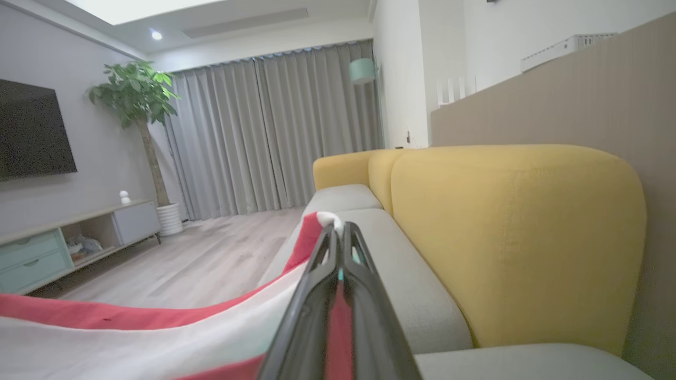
- sensor-to-spot at (585, 328) distance: 0.49 metres
- real distance the spot at (74, 212) to the spot at (585, 328): 3.33 metres
- farther from viewpoint the spot at (74, 212) vs the spot at (143, 93): The spot at (143, 93)
- lens-to-spot at (409, 147) distance: 2.24 metres
- the spot at (210, 215) depth from viewpoint: 3.81 metres
